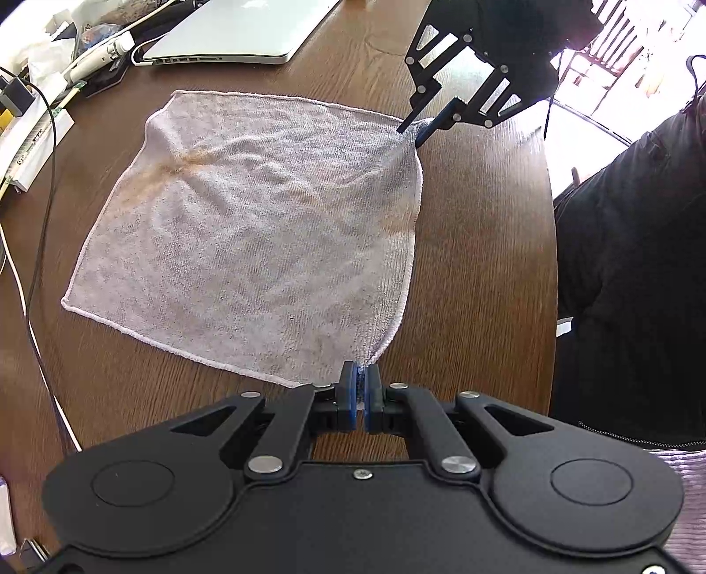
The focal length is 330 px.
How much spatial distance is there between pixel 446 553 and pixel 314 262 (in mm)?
208

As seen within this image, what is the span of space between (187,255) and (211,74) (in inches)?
9.65

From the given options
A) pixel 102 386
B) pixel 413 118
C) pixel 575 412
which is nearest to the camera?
pixel 102 386

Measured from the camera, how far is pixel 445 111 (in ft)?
0.805

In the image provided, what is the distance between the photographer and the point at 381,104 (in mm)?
294

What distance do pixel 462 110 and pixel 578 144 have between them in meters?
1.879

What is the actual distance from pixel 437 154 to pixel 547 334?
7.13 inches

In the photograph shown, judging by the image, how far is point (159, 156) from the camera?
0.256 meters

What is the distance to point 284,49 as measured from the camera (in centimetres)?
29.9

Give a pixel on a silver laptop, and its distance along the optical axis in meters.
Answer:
(238, 31), 0.308 meters

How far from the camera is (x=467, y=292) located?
0.233 meters

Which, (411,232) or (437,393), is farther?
(411,232)

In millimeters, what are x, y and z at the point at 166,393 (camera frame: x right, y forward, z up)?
(-132, 192, -72)

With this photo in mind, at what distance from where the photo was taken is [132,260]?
0.221 m

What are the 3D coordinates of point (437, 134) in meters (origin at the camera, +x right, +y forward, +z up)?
(0.074, 0.285, 0.147)

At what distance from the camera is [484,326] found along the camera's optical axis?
0.226 metres

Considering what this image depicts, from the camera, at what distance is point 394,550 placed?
3.9 cm

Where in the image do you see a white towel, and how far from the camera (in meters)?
(264, 220), 0.239 meters

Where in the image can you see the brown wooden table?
[477,247]

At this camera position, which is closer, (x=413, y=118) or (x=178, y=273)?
(x=178, y=273)
